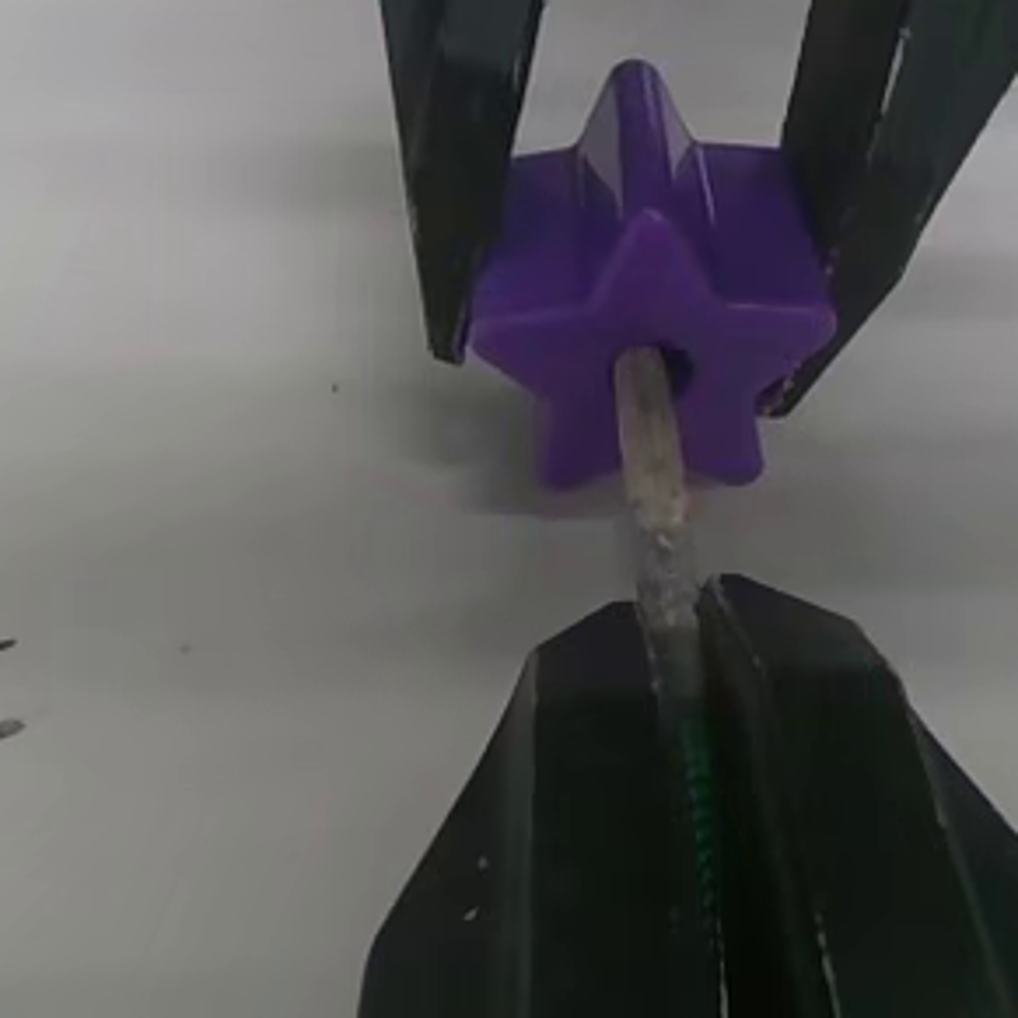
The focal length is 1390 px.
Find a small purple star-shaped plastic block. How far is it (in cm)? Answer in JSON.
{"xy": [645, 236], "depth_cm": 11.7}
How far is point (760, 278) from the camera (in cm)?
12.4
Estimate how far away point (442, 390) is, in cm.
15.1
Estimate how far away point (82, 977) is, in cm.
10.2
